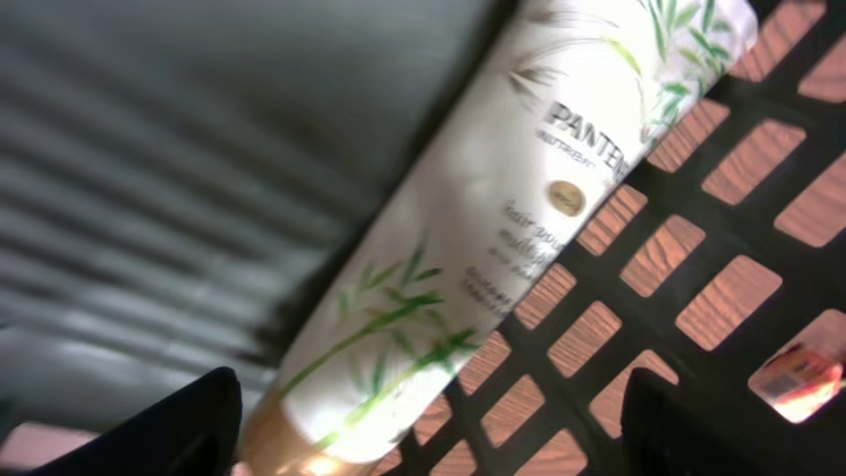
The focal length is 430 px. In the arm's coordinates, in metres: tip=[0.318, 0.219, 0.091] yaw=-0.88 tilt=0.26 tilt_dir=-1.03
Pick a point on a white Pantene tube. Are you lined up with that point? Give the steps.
White Pantene tube: pixel (600, 66)
Spot straight below the gripper: (381, 270)
Gap right in the image ≈ 0.057 m
Gap up in the image ≈ 0.062 m
Image right, in the arm's axes = (cos(yaw), sin(yaw)) = (cos(-0.88), sin(-0.88)) = (0.637, -0.771)
Image up, in the arm's axes = (-sin(yaw), cos(yaw)) = (0.771, 0.637)
Move = gap right * image right + gap up * image up = 0.057 * (0.637, -0.771) + 0.062 * (0.771, 0.637) = (0.084, -0.004) m
Goal = tip + move = (0.318, 0.219) + (0.084, -0.004) = (0.402, 0.215) m
Length of the move = sqrt(0.084^2 + (-0.004)^2) = 0.084 m
Lined up (within 0.02 m)? 0.084 >= 0.02, so no
